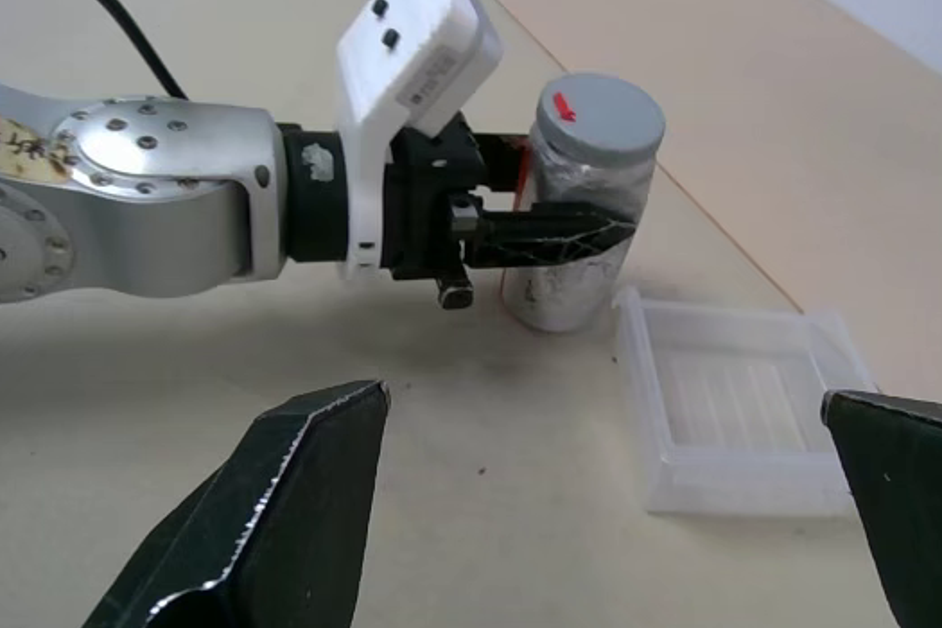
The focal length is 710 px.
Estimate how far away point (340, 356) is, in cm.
29.8
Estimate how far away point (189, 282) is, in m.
0.239
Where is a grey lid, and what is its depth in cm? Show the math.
Pixel: (594, 117)
Edge pixels: (541, 100), (660, 140)
Size in pixels = √((660 − 541)² + (140 − 100)²) = 126 px
Actual size ≈ 4.8 cm
Distance = focal length × actual size / size in pixels = 710 × 4.8 / 126 = 27.0 cm
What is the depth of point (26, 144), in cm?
20.9
